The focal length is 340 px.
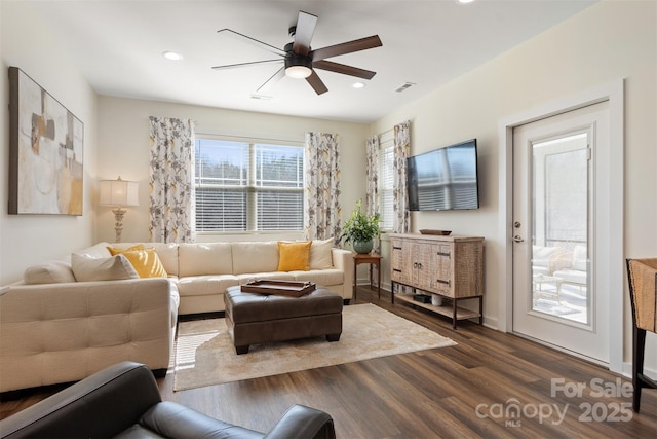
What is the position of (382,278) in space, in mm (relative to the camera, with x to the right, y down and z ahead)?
(901, 978, 5727)

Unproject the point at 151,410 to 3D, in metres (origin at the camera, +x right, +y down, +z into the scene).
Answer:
(-0.66, 0.71, 1.28)

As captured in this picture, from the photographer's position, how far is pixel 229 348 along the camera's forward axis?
3035 mm

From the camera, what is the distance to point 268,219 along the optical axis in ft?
18.2

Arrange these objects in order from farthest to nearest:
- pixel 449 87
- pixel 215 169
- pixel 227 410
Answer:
pixel 215 169 → pixel 449 87 → pixel 227 410

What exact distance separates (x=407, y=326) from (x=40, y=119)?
3.77 m

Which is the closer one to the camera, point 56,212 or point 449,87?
point 56,212

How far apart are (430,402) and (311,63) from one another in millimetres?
2735

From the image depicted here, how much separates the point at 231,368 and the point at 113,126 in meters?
3.84

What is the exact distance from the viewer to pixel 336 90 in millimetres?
4461

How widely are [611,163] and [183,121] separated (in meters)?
4.92

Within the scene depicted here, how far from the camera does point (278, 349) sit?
3014mm

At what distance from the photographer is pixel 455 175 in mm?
3967

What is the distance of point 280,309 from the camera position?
295 cm

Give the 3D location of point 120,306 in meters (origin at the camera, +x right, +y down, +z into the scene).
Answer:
(-1.42, 0.59, 2.33)

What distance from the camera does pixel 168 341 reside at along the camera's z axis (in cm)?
248

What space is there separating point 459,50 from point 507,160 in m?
1.20

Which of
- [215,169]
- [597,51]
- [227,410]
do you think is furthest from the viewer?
[215,169]

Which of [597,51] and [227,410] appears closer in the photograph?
[227,410]

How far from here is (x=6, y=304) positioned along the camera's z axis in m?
2.10

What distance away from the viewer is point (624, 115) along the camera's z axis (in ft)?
8.16

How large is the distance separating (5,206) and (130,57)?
198 centimetres

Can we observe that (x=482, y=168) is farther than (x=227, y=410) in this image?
Yes
